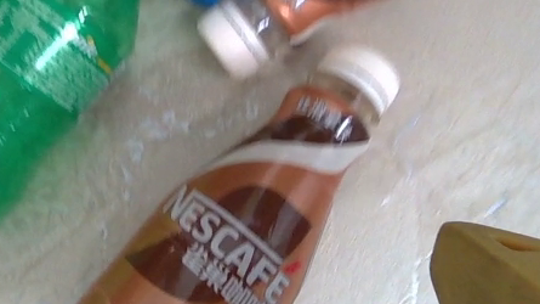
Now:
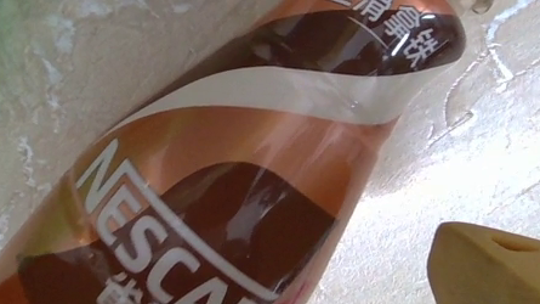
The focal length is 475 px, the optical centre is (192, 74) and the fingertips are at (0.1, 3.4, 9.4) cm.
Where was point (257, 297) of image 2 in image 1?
[271, 259]
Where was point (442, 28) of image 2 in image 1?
[354, 124]
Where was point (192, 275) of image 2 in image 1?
[235, 241]
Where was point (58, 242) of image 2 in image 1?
[155, 238]
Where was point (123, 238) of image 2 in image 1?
[196, 226]
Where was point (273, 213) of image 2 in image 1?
[277, 213]
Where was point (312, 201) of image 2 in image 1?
[297, 210]
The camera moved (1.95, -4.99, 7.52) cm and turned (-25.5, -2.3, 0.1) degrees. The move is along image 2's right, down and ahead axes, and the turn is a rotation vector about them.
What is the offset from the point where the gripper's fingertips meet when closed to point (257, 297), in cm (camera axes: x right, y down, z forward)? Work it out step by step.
Same point in image 1: (271, 259)
Lens distortion: small
With the camera's turn undone = (271, 259) rotated by (25.5, 2.3, -0.1) degrees = (285, 39)
Disparity in y = 39 - 297 = -258 px
Pixels from centre = 39 - 74 = -35 px
Depth = (focal length * move down - pixels from centre * move ahead) / disparity = (475 * (-4.99) - (-35) * 7.52) / (-258) = (-2370.25 - (-263.2)) / (-258) = -2107.05 / (-258) = 8.2 cm
Right of the camera = (x - centre x) * depth / focal length = (257 - 192) * 8.2 / 475 = 1.1 cm
Down from the camera = (y - centre y) * depth / focal length = (297 - 74) * 8.2 / 475 = 3.8 cm
From the fingertips = (right, down, depth) - fingertips = (1.1, 3.8, 8.2) - (0.1, 3.4, 9.4) = (1.0, 0.4, -1.2) cm
Would closing now pinch that exact spot? yes
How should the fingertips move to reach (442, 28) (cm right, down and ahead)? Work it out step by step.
Same point in image 1: (354, 124)
Lens distortion: small
With the camera's turn undone = (354, 124) rotated by (25.5, 2.3, -0.1) degrees = (385, -95)
Disparity in y = -95 - 28 = -123 px
Pixels from centre = -95 - 74 = -169 px
Depth = (focal length * move down - pixels from centre * move ahead) / disparity = (475 * (-4.99) - (-169) * 7.52) / (-123) = (-2370.25 - (-1270.88)) / (-123) = -1099.37 / (-123) = 8.9 cm
Right of the camera = (x - centre x) * depth / focal length = (442 - 192) * 8.9 / 475 = 4.7 cm
Down from the camera = (y - centre y) * depth / focal length = (28 - 74) * 8.9 / 475 = -0.9 cm
From the fingertips = (right, down, depth) - fingertips = (4.7, -0.9, 8.9) - (0.1, 3.4, 9.4) = (4.6, -4.3, -0.5) cm
Would closing now pinch that exact spot? no
